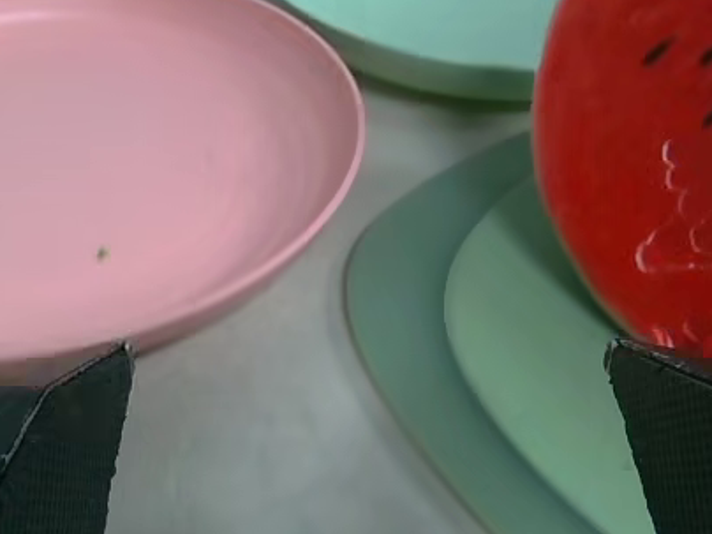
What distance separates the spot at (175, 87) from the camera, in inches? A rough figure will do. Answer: roughly 10 inches
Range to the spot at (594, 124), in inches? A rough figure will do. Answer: roughly 7 inches
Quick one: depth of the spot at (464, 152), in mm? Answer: roughly 247 millimetres
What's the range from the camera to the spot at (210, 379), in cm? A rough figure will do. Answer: roughly 17 centimetres
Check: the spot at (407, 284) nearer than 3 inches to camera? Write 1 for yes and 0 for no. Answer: 0
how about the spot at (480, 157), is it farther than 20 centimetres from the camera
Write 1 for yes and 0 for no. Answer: 1
